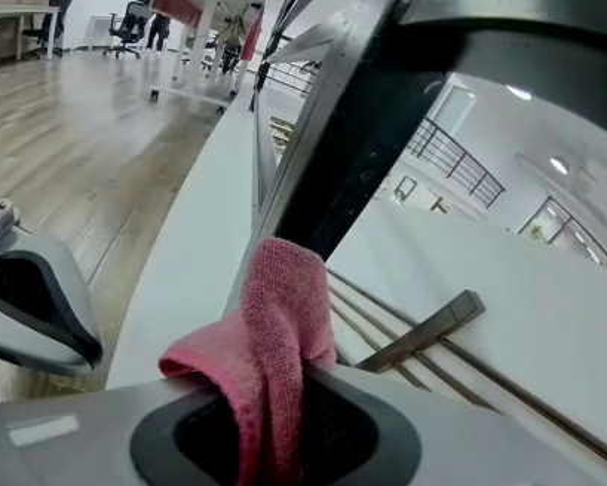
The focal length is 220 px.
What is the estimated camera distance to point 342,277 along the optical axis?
2379 millimetres

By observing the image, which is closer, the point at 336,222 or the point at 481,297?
the point at 336,222

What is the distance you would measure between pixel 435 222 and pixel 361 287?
0.900 meters

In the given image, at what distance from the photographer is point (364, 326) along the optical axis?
6.220 feet

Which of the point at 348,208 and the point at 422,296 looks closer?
the point at 348,208

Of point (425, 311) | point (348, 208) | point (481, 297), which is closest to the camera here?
point (348, 208)

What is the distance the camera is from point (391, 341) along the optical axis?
1.591m

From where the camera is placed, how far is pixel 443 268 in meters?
1.410

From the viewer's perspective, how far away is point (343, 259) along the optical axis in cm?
246.2

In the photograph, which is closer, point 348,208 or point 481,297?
point 348,208

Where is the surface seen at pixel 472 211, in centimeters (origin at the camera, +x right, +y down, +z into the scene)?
(488.4, -93.2, 569.8)

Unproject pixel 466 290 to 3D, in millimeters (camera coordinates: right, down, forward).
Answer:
(963, 267, 1156)

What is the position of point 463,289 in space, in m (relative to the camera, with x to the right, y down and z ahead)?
(1.006, 0.275, 1.237)

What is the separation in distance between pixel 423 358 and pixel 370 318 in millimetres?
612

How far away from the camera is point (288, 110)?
341.5 centimetres

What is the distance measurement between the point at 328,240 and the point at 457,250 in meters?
1.581

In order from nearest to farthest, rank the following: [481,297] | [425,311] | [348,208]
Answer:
[348,208]
[481,297]
[425,311]

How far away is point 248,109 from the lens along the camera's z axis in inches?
48.12

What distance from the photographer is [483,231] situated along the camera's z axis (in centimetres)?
120.7

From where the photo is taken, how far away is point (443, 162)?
15.612 ft

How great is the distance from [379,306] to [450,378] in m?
0.805

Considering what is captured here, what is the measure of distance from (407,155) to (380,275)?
360.0cm

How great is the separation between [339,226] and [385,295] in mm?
1864
